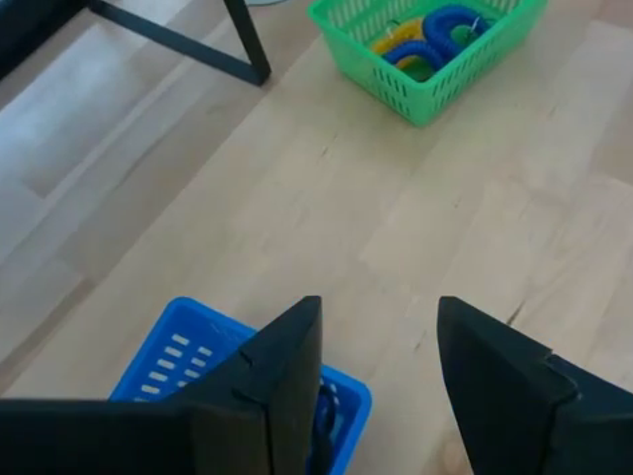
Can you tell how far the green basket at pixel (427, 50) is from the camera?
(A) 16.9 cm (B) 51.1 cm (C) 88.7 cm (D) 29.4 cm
D
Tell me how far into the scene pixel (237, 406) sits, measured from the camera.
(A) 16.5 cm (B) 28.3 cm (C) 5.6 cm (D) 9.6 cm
C
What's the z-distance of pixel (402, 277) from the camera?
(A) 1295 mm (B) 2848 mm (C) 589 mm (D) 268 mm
D
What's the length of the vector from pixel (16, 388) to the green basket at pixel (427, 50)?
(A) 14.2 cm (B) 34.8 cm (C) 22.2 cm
B
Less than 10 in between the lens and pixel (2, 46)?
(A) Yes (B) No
A
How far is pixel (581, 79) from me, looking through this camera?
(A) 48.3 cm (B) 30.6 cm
B
